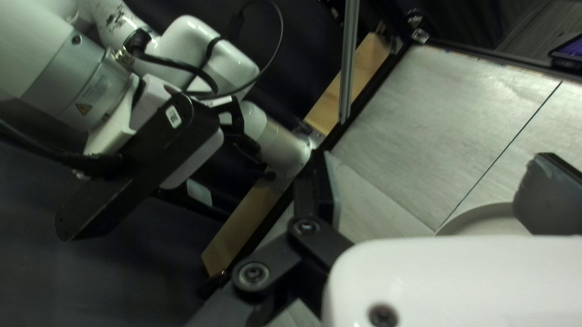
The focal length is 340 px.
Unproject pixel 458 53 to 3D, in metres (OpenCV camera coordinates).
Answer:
(0.335, -0.219, 0.676)

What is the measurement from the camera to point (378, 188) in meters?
0.665

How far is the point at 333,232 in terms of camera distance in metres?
0.103

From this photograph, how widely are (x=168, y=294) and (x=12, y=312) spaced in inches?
11.94

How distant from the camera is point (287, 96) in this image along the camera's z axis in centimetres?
117.6

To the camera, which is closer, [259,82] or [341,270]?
[341,270]

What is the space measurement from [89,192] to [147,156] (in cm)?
6.6

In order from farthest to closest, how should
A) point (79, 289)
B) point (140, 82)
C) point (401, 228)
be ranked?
point (79, 289) → point (401, 228) → point (140, 82)

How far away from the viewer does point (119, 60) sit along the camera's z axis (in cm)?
30.9

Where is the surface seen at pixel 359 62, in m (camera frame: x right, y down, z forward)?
(0.172, -0.255, 0.854)

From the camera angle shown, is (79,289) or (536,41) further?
(536,41)

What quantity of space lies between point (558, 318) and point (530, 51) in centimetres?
176.4

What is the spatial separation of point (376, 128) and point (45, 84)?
0.599 metres

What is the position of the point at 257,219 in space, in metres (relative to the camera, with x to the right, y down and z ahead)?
(-0.085, 0.142, 0.860)

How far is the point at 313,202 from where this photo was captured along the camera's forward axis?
0.115 metres

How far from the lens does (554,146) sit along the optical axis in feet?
1.642

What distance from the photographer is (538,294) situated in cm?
6.8

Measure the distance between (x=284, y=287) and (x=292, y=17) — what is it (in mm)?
1109

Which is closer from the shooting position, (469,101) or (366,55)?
(469,101)

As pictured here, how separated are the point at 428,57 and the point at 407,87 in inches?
2.95

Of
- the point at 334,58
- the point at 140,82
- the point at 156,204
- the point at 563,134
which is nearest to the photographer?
the point at 140,82

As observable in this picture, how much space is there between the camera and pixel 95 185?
27.9 centimetres

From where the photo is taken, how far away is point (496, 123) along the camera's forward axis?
0.569 meters
